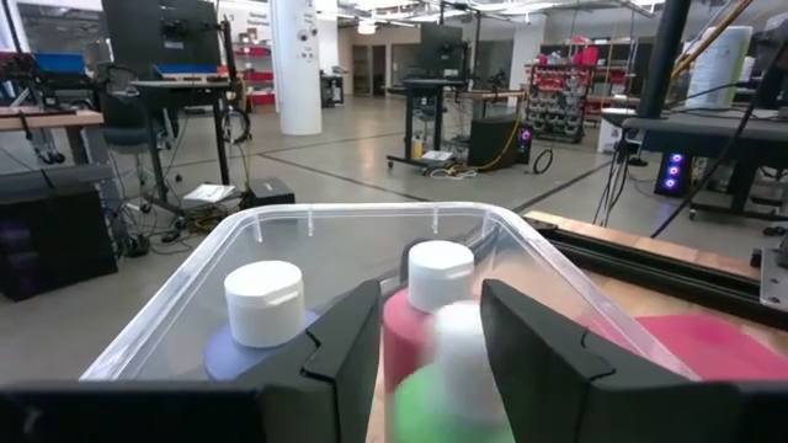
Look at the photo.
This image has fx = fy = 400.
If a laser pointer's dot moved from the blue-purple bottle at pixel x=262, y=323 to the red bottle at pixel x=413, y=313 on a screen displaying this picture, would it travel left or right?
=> right
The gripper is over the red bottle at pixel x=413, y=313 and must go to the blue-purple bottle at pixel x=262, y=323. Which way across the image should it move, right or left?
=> left
